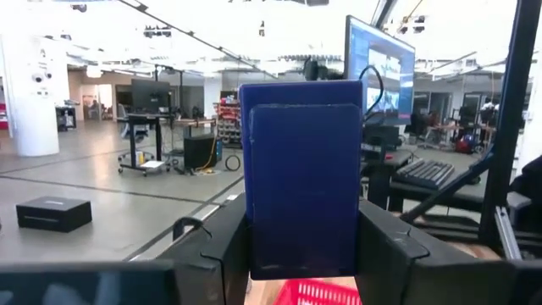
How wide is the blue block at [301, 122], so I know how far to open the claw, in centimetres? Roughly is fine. 3cm.
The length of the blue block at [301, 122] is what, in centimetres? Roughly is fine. 6cm.
